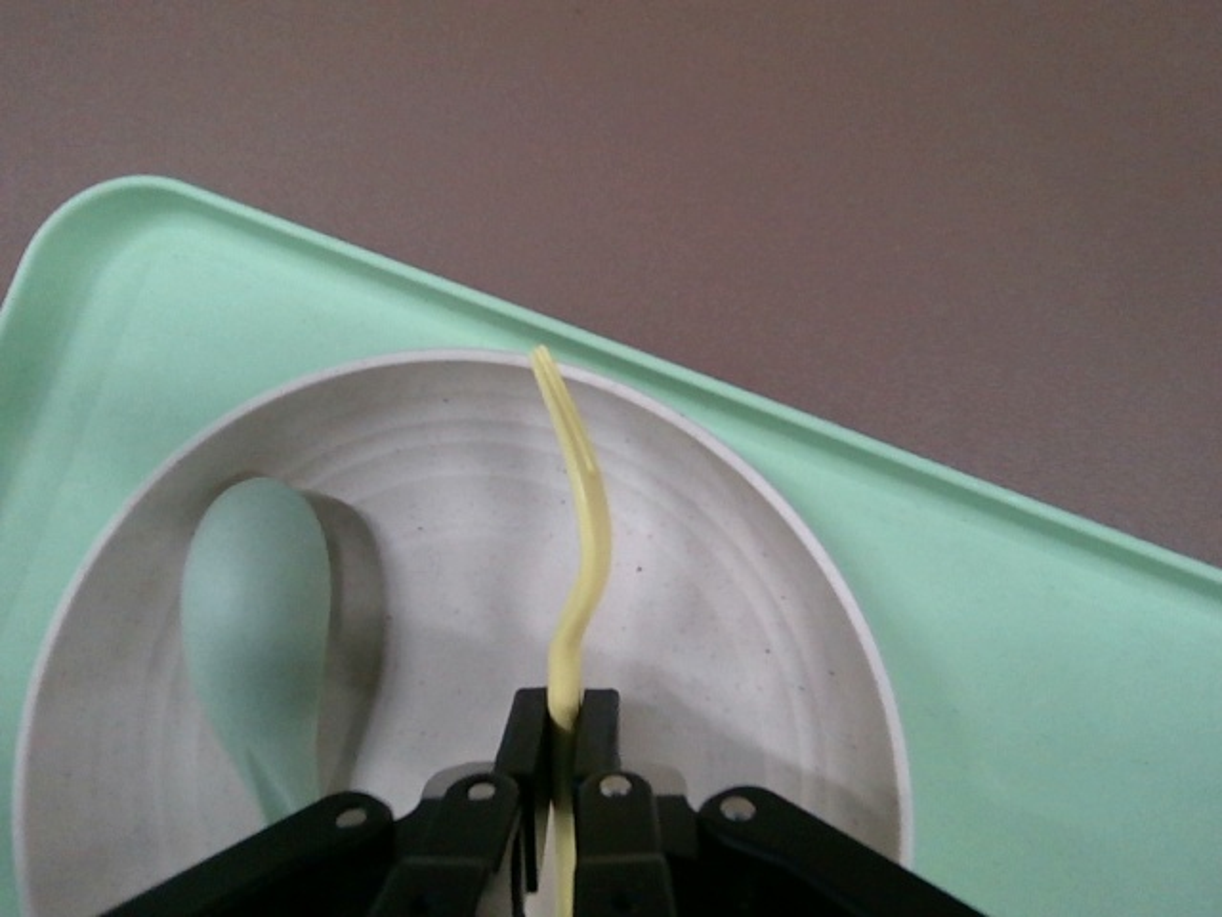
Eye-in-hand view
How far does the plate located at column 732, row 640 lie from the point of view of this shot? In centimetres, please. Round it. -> Roughly 18 centimetres.
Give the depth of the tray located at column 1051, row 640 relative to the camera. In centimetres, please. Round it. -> Maybe 17 centimetres.
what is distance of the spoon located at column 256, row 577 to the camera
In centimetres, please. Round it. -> About 16 centimetres from the camera.
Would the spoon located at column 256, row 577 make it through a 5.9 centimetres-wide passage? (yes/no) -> Yes
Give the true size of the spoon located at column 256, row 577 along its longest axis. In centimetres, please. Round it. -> It's about 7 centimetres long.
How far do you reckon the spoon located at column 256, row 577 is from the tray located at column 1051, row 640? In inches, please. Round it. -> Just about 7 inches.
